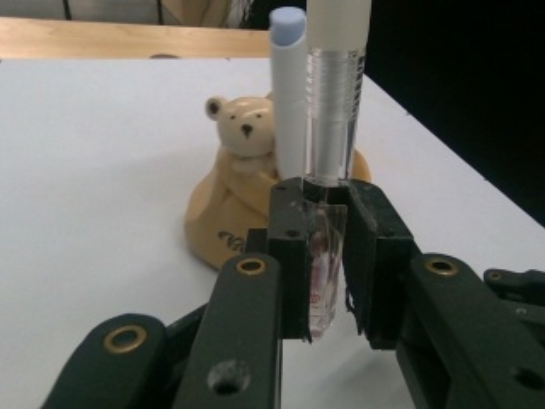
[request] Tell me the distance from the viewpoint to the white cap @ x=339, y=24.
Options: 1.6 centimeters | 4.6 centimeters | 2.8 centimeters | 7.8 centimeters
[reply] 7.8 centimeters
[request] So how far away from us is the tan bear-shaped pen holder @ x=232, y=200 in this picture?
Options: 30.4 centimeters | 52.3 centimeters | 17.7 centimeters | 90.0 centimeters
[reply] 17.7 centimeters
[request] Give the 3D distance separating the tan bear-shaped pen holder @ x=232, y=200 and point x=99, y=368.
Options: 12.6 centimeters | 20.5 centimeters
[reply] 12.6 centimeters
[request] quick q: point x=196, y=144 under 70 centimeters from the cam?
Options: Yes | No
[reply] Yes
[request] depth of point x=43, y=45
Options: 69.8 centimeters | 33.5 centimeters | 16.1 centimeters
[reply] 33.5 centimeters
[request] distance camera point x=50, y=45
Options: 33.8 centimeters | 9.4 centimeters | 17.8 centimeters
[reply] 33.8 centimeters
